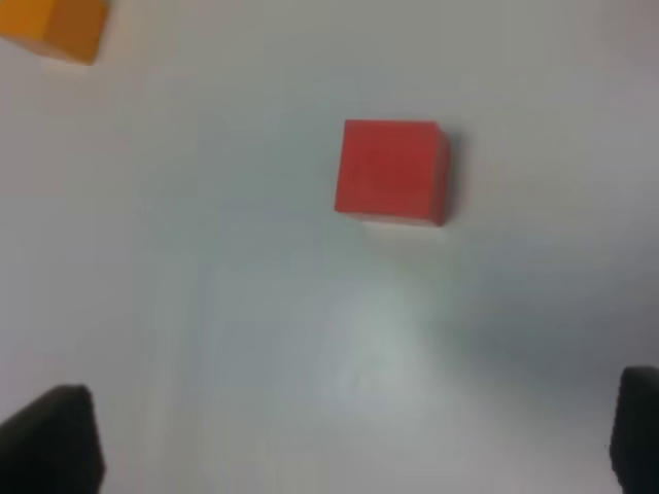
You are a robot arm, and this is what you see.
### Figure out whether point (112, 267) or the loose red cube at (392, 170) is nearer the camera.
loose red cube at (392, 170)

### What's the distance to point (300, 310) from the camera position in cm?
29.5

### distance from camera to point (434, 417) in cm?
27.0

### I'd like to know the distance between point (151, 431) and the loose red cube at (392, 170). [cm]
18.0

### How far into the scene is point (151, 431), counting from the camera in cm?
31.6

